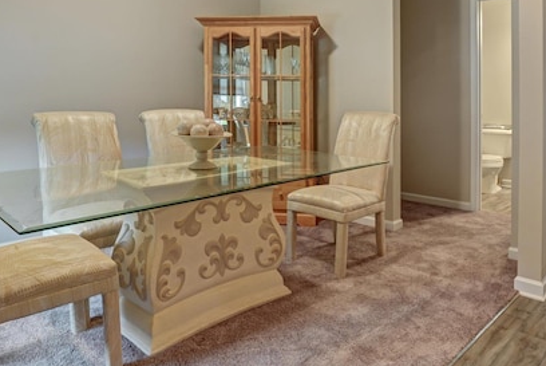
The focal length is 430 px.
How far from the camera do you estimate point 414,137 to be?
4458 mm

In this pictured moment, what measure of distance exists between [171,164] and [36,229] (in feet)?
3.92

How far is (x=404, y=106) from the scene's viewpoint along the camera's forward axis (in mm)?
4504

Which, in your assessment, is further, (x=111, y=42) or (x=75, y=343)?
(x=111, y=42)

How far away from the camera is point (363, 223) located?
3.78 m

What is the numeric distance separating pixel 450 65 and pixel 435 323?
2923 mm

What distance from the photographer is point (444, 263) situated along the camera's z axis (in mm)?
2789

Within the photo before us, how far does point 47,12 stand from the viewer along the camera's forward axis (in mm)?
3130

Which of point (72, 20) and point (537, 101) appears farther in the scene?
point (72, 20)

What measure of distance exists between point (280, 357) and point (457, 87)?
328 cm

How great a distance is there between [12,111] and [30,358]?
1818 mm

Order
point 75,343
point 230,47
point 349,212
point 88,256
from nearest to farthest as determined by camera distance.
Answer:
point 88,256
point 75,343
point 349,212
point 230,47

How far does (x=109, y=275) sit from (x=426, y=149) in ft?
11.6

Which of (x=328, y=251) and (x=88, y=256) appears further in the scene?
(x=328, y=251)

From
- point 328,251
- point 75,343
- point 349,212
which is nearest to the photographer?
point 75,343

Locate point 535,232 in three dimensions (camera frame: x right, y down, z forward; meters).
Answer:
(1.42, 0.27, 2.21)

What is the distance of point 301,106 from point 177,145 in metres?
1.18

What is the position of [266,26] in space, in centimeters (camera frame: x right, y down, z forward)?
(-5, -139, 370)

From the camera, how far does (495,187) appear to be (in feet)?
16.0

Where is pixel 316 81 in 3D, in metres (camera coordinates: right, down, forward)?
(0.42, -0.97, 3.98)

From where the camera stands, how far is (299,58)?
3.73 m

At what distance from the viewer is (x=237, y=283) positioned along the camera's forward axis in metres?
2.31

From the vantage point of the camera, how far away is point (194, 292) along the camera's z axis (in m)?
2.14
